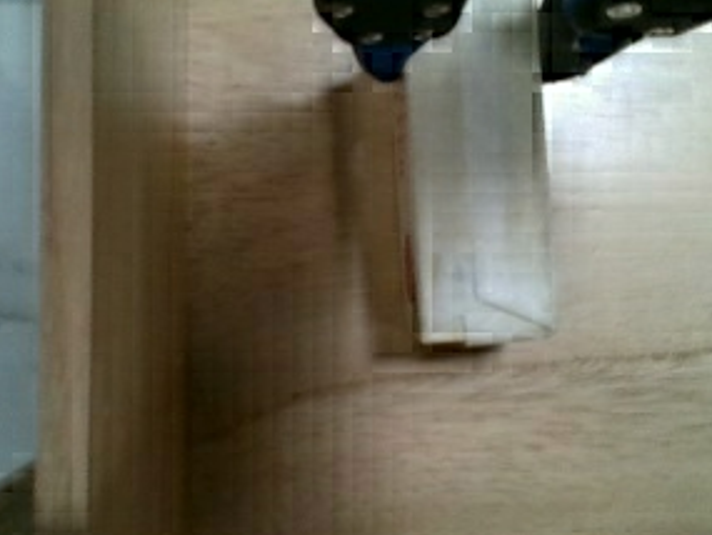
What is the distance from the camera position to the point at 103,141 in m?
0.13

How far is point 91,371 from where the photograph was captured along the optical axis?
0.394ft

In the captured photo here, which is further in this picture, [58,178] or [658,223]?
[658,223]

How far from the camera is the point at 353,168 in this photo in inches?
8.11

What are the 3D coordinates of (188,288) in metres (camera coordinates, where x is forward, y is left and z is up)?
(0.200, 0.044, -0.006)

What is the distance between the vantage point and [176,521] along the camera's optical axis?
0.620 ft

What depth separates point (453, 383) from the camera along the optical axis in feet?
0.67

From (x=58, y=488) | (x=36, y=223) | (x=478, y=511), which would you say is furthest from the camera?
(x=36, y=223)

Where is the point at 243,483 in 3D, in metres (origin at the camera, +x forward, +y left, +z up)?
(0.201, 0.029, -0.057)

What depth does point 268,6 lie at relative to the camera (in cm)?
20.6

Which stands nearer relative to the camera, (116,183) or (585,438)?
(116,183)

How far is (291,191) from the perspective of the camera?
205 millimetres

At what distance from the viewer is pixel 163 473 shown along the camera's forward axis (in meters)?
0.17

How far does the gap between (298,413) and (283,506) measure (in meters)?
0.02

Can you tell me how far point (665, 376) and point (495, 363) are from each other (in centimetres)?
4.4

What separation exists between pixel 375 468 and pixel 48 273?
0.11 metres

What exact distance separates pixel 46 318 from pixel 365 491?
111 millimetres

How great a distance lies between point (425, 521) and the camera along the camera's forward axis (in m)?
0.20

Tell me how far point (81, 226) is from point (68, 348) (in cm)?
1.9

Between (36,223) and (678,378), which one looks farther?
(36,223)

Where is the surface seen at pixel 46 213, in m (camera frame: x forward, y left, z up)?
(0.119, 0.049, 0.008)

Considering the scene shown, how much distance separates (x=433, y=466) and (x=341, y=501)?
0.03 meters

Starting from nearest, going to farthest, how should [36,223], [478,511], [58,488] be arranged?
[58,488] < [478,511] < [36,223]
